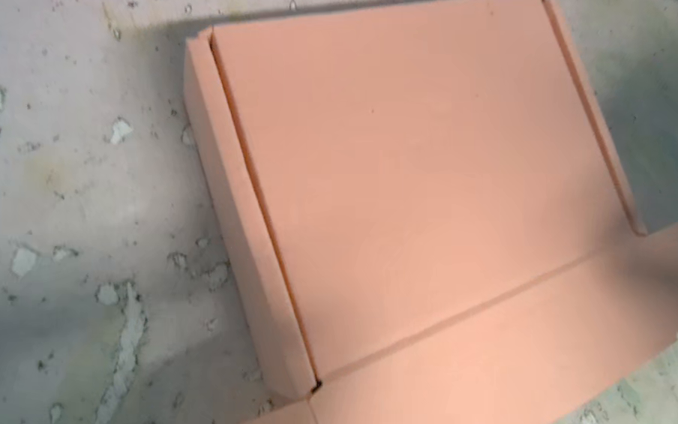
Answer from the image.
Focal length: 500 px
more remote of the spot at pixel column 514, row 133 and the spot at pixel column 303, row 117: The spot at pixel column 514, row 133
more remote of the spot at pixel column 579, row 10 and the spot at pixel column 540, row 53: The spot at pixel column 579, row 10
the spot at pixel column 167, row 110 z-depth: 18 cm
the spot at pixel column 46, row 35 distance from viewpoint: 17 cm
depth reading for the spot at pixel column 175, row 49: 18 cm
